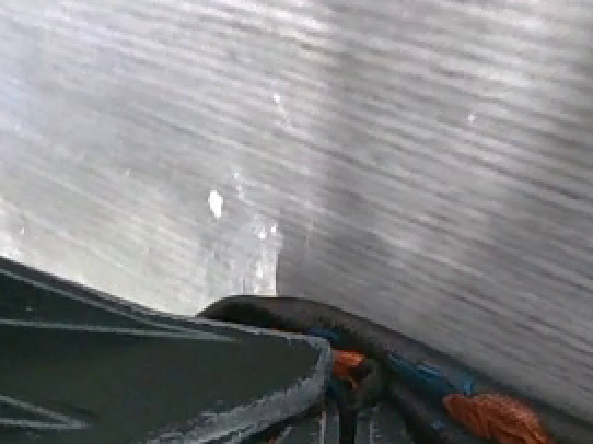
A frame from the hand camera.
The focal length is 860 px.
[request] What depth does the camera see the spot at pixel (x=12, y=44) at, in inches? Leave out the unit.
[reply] 6.8
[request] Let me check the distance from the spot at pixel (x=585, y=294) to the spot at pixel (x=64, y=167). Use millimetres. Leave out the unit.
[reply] 115
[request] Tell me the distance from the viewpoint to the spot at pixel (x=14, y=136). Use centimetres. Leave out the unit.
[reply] 19.1
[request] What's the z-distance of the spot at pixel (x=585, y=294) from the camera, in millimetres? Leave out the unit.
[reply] 109
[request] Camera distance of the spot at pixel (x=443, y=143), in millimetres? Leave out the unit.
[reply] 113
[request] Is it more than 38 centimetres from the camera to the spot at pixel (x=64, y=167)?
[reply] nope
